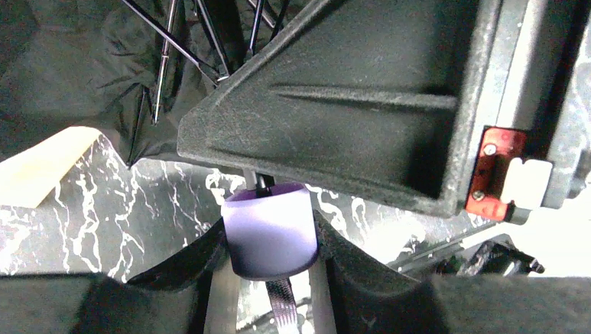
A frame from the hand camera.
pixel (192, 86) depth (from camera): 35.2 cm
depth to pixel (114, 167): 49.1 cm
camera depth of pixel (378, 212): 50.1 cm
range to pixel (86, 133): 47.3 cm
distance pixel (439, 7) to pixel (160, 192): 48.0 cm
sensor-to-pixel (439, 7) distance: 7.7 cm
